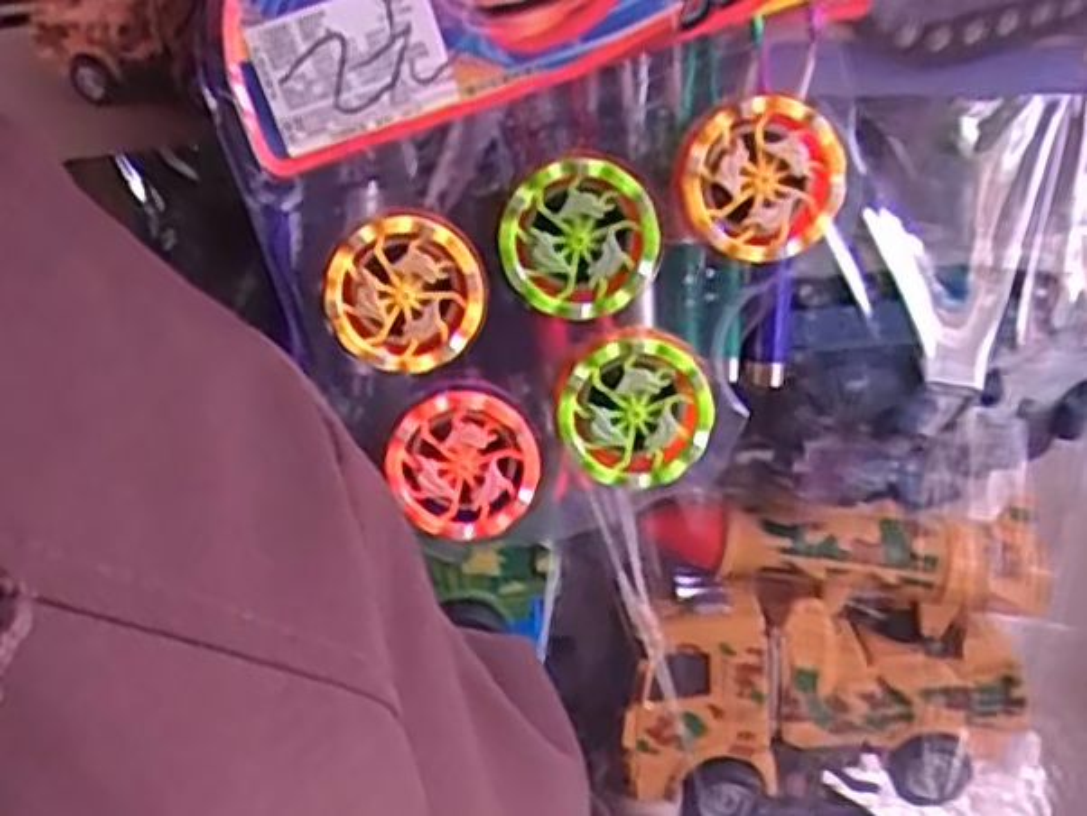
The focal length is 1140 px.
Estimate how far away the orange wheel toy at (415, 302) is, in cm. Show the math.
Edge pixels: (321, 291), (486, 290)
Actual size ≈ 4.4 cm
Size in pixels = √((486 - 321)² + (291 - 290)²) = 165 px
Distance from the camera = focal length × actual size / size in pixels = 1140 × 4.4 / 165 = 30.4 cm
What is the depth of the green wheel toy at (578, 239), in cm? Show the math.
Edge pixels: (578, 155), (578, 321)
Actual size ≈ 4.4 cm
Size in pixels = 321 - 155 = 166 px
Distance from the camera = focal length × actual size / size in pixels = 1140 × 4.4 / 166 = 30.2 cm
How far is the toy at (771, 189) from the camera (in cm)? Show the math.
Edge pixels: (675, 175), (847, 175)
Actual size ≈ 4.4 cm
Size in pixels = 847 - 675 = 172 px
Distance from the camera = focal length × actual size / size in pixels = 1140 × 4.4 / 172 = 29.2 cm
